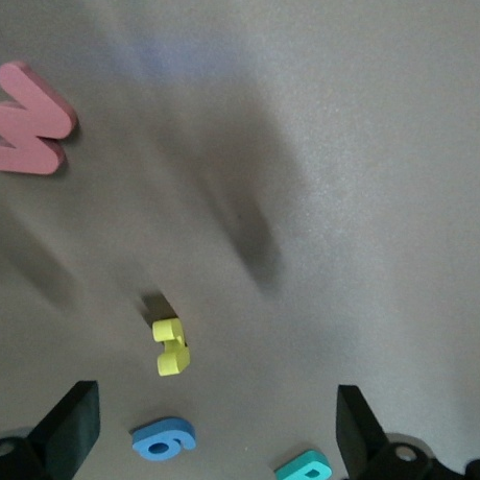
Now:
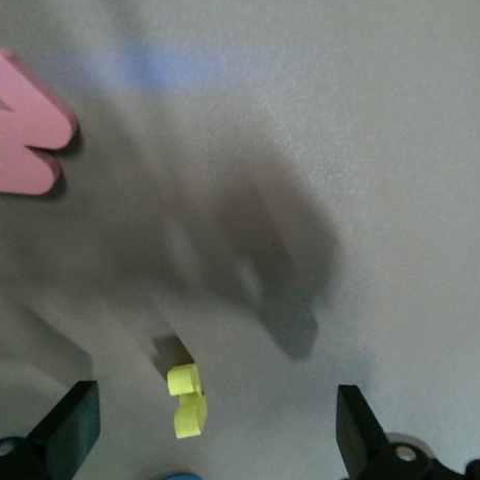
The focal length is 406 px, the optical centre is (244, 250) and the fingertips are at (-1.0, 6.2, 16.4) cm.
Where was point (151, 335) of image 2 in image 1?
[140, 293]
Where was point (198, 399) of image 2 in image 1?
[180, 347]
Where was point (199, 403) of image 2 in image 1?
[181, 350]
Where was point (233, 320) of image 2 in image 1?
[213, 281]
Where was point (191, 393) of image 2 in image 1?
[173, 340]
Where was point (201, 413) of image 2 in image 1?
[183, 359]
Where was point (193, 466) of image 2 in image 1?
[179, 408]
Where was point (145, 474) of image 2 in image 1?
[138, 413]
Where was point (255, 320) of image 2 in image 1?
[233, 282]
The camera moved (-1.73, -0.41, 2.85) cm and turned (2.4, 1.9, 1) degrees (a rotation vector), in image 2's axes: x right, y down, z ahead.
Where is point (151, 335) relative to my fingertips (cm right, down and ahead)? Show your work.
Match in image 1: (140, 293)
Lens distortion: small
Corrected for the turn = (140, 293) rotated by (-2.4, -1.9, -1) degrees = (126, 313)
Parallax in x = 126 − 151 = -25 px
Pixels from centre = 126 − 244 = -118 px
Depth = (focal length × move right − pixels from centre × move ahead) / parallax = (406 × (-1.73) − (-118) × 2.85) / (-25) = (-702.38 − (-336.3)) / (-25) = -366.08 / (-25) = 14.6 cm
Right of the camera = (x − centre x) × depth / focal length = (151 − 244) × 14.6 / 406 = -3.3 cm
Down from the camera = (y − centre y) × depth / focal length = (335 − 250) × 14.6 / 406 = 3.1 cm
Offset = (right, down, depth) − fingertips = (-3.3, 3.1, 14.6) − (-1.0, 6.2, 16.4) = (-2.3, -3.1, -1.8) cm
Would the fingertips close on that exact spot? no
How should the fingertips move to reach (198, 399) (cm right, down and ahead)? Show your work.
Match in image 1: (180, 347)
Lens distortion: small
Corrected for the turn = (180, 347) rotated by (-2.4, -1.9, -1) degrees = (167, 367)
Parallax in y = 367 − 399 = -32 px
Pixels from centre = 367 − 250 = 117 px
Depth = (focal length × move down − pixels from centre × move ahead) / parallax = (406 × (-0.41) − 117 × 2.85) / (-32) = (-166.46 − 333.45) / (-32) = -499.91 / (-32) = 15.6 cm
Right of the camera = (x − centre x) × depth / focal length = (198 − 244) × 15.6 / 406 = -1.8 cm
Down from the camera = (y − centre y) × depth / focal length = (399 − 250) × 15.6 / 406 = 5.7 cm
Offset = (right, down, depth) − fingertips = (-1.8, 5.7, 15.6) − (-1.0, 6.2, 16.4) = (-0.8, -0.5, -0.8) cm
Would the fingertips close on that exact spot? yes
